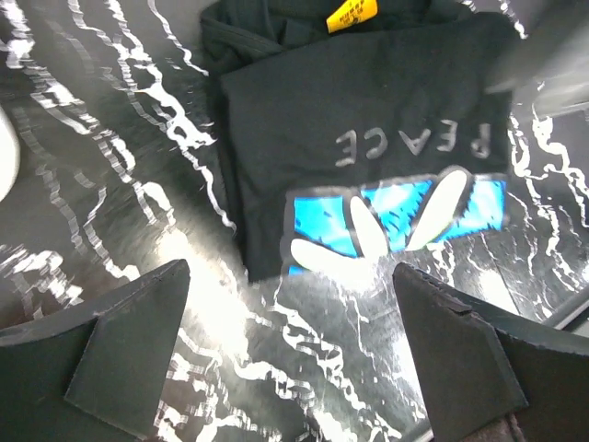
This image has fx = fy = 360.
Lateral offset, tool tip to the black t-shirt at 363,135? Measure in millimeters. Right by 55 mm
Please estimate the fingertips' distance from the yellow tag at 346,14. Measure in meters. 0.240 m
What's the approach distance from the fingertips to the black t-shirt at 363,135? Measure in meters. 0.160 m
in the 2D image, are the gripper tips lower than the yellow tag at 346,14 Yes
